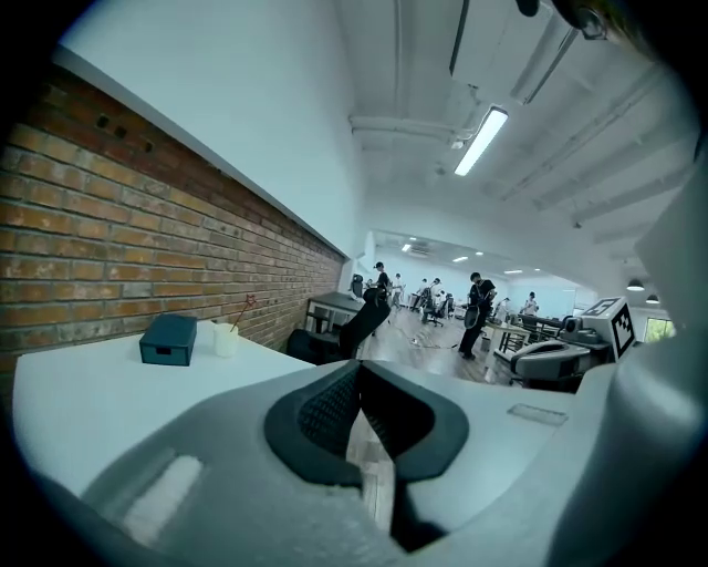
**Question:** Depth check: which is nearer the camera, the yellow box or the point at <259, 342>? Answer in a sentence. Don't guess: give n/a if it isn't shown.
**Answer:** n/a

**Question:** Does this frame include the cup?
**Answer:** Yes

